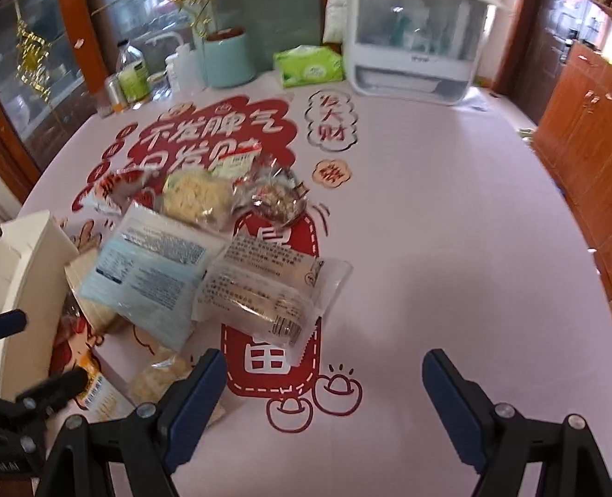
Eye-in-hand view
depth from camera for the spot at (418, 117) 17.8 in
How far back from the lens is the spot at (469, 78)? 16.4 in
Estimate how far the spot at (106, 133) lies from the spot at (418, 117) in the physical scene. 27.3 in
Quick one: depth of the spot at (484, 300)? 10.1 in
